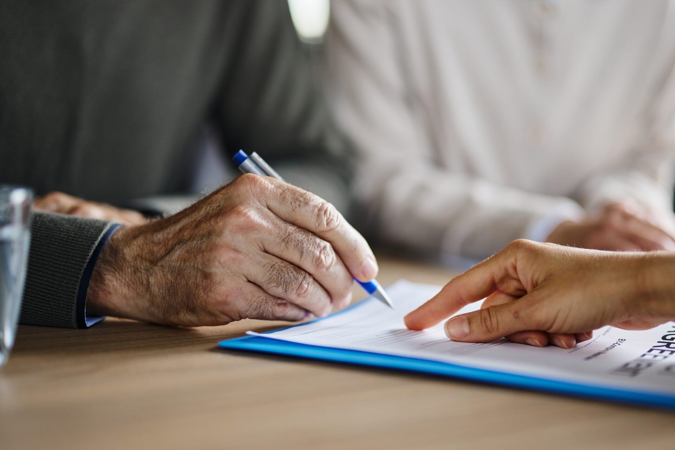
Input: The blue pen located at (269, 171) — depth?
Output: Around 45.5 cm
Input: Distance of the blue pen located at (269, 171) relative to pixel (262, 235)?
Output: Around 5.1 cm
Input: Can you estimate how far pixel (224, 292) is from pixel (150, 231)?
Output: Around 5.5 cm
